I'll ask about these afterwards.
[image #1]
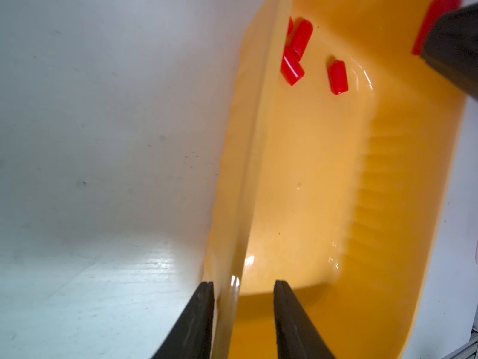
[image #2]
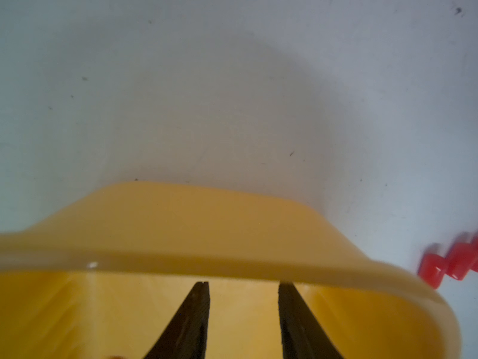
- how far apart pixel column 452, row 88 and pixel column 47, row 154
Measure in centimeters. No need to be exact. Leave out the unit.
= 20
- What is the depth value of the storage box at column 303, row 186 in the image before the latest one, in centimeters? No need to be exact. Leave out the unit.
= 16
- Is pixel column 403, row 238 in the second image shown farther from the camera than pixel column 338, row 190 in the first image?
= no
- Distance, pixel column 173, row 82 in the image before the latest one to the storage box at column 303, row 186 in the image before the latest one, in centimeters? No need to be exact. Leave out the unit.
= 12
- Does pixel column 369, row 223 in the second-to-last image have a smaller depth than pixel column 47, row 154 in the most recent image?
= no
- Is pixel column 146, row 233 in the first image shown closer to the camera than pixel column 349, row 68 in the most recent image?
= no
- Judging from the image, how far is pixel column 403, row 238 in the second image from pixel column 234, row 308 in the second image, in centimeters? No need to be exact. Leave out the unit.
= 12
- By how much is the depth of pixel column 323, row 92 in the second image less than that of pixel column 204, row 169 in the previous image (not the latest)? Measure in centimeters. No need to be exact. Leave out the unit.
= 4
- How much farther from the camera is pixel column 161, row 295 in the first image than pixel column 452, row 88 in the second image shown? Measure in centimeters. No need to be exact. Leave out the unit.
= 3
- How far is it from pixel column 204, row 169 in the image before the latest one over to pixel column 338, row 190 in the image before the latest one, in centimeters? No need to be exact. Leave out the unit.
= 12
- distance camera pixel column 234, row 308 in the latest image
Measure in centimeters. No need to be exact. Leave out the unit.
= 13
